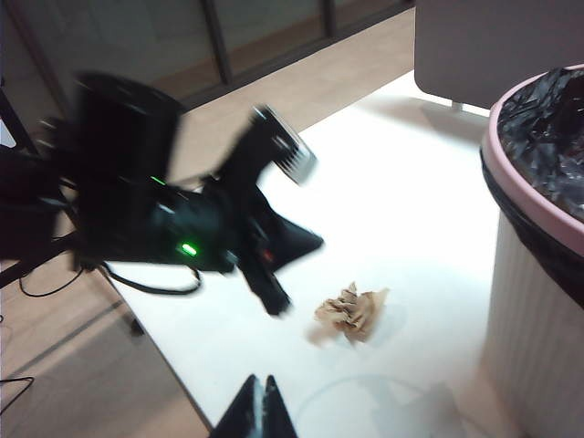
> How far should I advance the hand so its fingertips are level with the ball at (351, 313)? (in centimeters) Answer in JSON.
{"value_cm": 28.4}
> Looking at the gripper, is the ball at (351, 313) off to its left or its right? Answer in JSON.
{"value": "right"}
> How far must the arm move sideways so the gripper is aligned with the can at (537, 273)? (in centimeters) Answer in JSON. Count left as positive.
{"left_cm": -15.5}
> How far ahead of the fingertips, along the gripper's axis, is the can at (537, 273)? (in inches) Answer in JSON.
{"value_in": 5.6}
